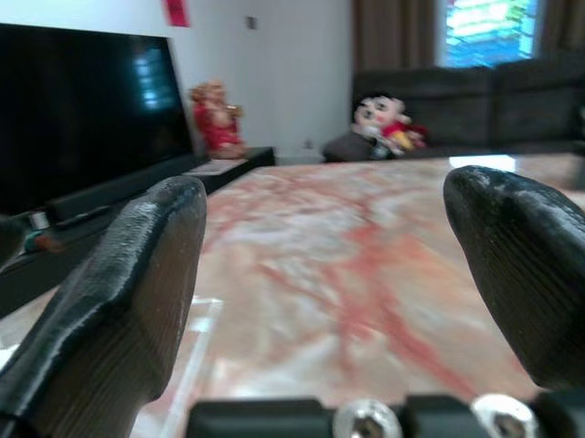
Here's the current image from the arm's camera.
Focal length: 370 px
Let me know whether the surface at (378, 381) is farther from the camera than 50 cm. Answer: No.
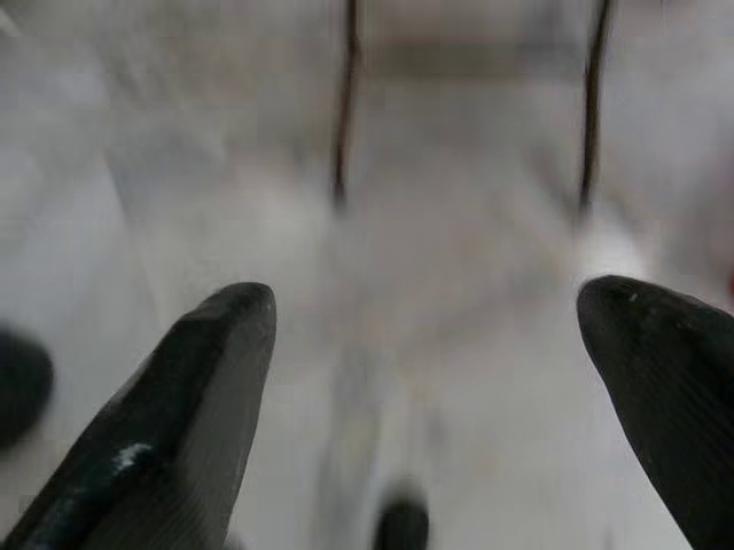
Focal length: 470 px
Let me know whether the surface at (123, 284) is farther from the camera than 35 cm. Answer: Yes.
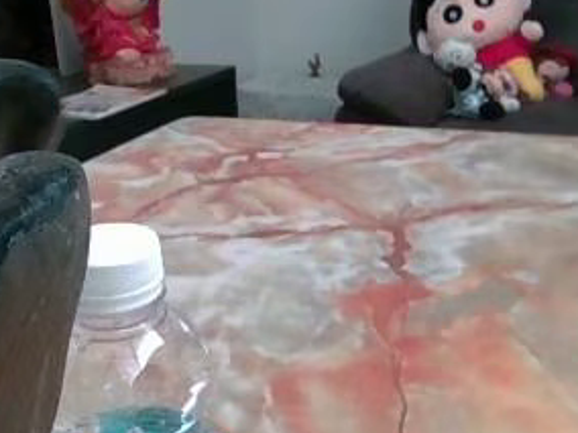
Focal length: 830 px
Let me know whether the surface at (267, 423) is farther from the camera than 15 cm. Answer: Yes.
